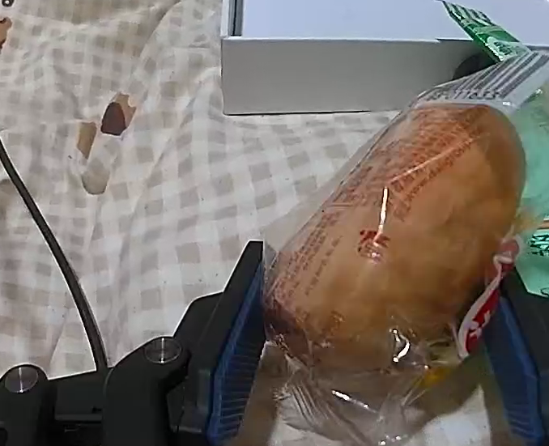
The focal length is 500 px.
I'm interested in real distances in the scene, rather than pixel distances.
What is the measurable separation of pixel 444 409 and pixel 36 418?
88mm

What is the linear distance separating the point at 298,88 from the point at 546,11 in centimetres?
24.8

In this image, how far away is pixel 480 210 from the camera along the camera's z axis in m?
0.08

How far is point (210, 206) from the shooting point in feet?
0.57

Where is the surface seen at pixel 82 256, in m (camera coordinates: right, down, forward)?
(-0.086, 0.017, 0.210)

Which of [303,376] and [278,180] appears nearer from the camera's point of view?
[303,376]

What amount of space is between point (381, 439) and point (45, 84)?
26.9 cm

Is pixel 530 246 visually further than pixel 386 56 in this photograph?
No

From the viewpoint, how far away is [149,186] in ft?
0.65

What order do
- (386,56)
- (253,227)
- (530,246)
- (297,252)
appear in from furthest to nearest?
(386,56), (253,227), (530,246), (297,252)

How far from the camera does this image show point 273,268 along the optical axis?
0.10m

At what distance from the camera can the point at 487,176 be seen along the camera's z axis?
0.09 meters

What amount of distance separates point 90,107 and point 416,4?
227 mm

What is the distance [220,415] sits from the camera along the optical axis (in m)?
0.08

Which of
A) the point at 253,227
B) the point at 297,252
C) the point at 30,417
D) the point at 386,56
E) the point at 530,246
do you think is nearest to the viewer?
the point at 30,417

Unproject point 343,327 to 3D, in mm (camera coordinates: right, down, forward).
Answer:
(11, 18, 84)

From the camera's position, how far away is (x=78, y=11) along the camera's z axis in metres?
0.32

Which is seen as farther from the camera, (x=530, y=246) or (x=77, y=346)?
(x=77, y=346)

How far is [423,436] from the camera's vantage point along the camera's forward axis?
10.5 cm

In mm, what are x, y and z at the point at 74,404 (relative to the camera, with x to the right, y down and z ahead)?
(-36, 33, 79)

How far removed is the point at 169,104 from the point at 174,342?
0.15 metres

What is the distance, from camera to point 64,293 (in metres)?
0.20

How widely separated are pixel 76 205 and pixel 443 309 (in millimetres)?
204
